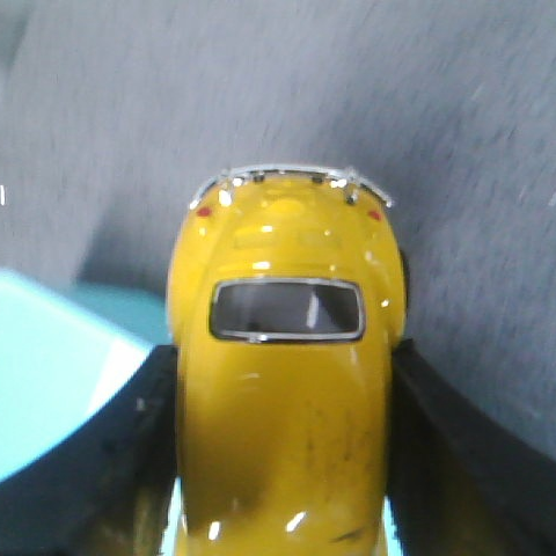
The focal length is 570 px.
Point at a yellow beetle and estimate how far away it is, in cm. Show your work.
Position in the image: (287, 280)
Opposite edges: (178, 360), (389, 360)
Apparent span = 389 − 178 = 211 px
Real span ≈ 3.7 cm
Depth = focal length × real span ÷ apparent span = 570 × 3.7 ÷ 211 = 10.0 cm
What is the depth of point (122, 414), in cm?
8.4
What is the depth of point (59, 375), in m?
0.298
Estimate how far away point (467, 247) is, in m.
0.272
